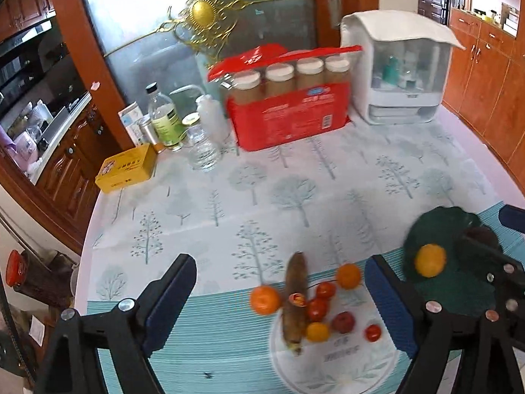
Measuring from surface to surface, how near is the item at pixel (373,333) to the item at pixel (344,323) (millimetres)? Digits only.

19

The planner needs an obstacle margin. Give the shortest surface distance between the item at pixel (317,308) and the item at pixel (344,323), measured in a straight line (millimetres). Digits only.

14

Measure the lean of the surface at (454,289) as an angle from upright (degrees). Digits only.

90

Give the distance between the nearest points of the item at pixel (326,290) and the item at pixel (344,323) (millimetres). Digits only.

30

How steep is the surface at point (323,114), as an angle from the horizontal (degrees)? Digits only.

83

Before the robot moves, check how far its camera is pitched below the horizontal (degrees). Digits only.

51

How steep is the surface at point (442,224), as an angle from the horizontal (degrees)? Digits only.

22

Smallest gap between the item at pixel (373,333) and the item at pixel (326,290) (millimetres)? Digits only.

74

